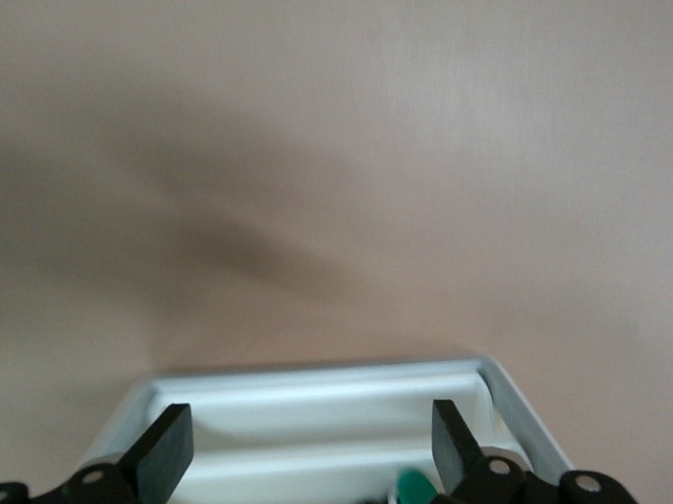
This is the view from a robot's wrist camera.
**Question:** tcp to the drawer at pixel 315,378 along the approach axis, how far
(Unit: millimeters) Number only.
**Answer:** 148

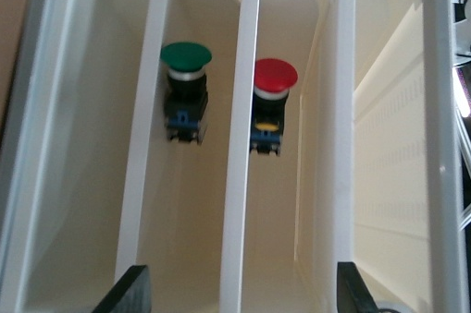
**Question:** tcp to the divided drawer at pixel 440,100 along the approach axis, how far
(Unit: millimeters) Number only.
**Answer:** 73

